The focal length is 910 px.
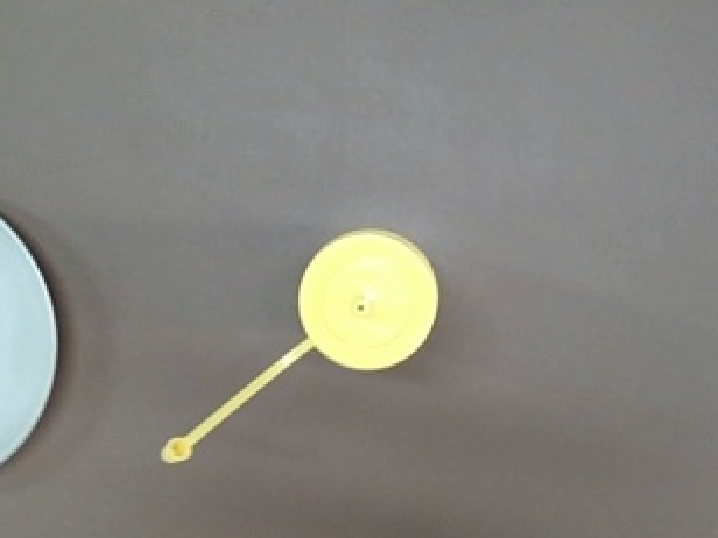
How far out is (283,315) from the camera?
567 millimetres

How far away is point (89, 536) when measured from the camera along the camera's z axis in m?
0.577

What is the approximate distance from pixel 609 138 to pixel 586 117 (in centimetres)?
1.9

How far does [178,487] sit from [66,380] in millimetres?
100

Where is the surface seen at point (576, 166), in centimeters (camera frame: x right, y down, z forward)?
(13.2, -6.1, 55.7)

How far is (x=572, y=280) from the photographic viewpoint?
55.9 centimetres

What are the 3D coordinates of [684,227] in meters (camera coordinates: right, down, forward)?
(0.198, -0.025, 0.554)

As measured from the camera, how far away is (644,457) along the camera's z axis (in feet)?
1.835

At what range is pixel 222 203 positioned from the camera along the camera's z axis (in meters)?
0.567

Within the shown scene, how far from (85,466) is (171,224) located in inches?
6.60

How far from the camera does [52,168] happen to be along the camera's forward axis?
571 millimetres

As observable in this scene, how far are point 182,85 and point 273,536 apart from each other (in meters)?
0.291

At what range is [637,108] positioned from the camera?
1.817 ft

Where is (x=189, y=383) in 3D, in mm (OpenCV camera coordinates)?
(-108, 73, 571)

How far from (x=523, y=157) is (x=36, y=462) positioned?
367mm

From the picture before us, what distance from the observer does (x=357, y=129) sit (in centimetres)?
56.2

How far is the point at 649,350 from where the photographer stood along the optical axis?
0.557 meters

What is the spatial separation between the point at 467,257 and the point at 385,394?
0.327 feet
